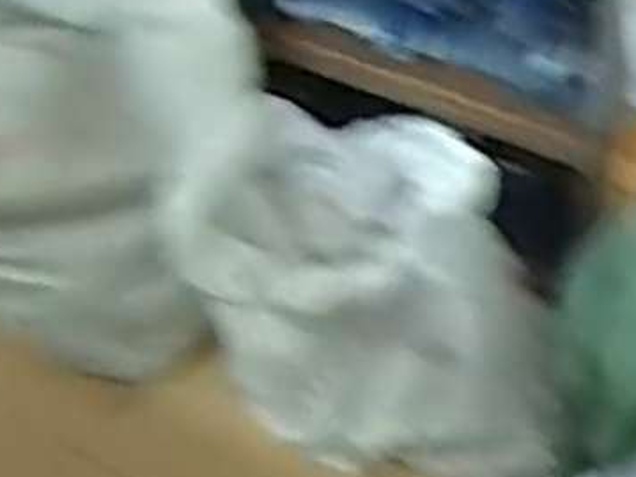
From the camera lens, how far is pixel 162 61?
180.4 centimetres

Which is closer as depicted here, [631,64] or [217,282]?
[631,64]

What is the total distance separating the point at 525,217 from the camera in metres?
1.769

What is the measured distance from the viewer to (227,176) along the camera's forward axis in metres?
1.730

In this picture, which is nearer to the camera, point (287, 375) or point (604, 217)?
point (604, 217)

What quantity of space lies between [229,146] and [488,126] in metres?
0.352

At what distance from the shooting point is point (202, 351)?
2.000m

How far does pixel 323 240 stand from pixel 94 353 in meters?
0.423

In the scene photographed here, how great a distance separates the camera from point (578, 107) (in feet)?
5.597

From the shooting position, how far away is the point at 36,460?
1860 millimetres

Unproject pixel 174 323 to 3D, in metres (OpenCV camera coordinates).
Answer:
(-0.212, 0.126, 1.938)

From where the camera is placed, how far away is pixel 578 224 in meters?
1.679

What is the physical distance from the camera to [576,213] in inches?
66.74

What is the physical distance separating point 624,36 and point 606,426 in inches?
19.10

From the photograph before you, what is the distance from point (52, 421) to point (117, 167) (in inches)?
15.34

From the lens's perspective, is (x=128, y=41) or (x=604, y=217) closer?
(x=604, y=217)

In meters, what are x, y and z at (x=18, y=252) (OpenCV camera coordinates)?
(-0.417, 0.019, 1.829)

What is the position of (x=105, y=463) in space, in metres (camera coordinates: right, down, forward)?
(-0.299, 0.317, 1.856)

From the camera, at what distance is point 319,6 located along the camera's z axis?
76.78 inches

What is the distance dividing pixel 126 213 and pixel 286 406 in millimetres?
349

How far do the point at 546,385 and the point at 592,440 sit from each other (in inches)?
3.87
